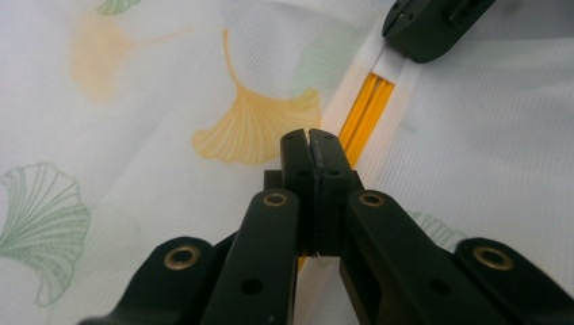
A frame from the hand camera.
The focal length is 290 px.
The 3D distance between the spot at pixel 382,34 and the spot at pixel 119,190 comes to 127 mm.
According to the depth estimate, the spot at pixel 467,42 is 130 mm from the camera.
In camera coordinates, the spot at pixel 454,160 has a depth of 113 mm.
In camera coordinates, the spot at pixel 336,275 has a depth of 93 mm.
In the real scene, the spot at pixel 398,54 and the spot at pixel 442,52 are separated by 17 mm, point to point.
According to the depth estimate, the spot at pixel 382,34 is 125 mm from the camera.
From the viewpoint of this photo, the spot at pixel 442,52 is 114 mm away.
